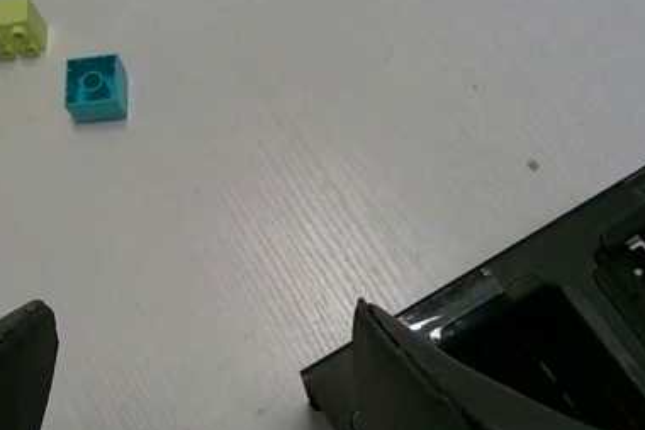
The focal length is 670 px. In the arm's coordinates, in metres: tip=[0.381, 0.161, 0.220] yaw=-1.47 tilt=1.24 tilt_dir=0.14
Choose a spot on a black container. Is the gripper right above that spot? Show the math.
Black container: at (571, 354)
Going straight down, the gripper lands at: (262, 411)
Error right in the image ≈ 0.113 m
Error up in the image ≈ 0.007 m
Image right, in the arm's axes = (cos(yaw), sin(yaw)) = (cos(-1.47), sin(-1.47)) = (0.101, -0.995)
Image up, in the arm's axes = (-sin(yaw), cos(yaw)) = (0.995, 0.101)
Move = error right × image right + error up × image up = 0.113 × (0.101, -0.995) + 0.007 × (0.995, 0.101) = (0.018, -0.112) m
New position = tip + move = (0.381, 0.161) + (0.018, -0.112) = (0.399, 0.049) m
Distance to move = √(0.018² + (-0.112)²) = 0.113 m
Lined up (within 0.02 m)? 0.113 ≥ 0.02, so no
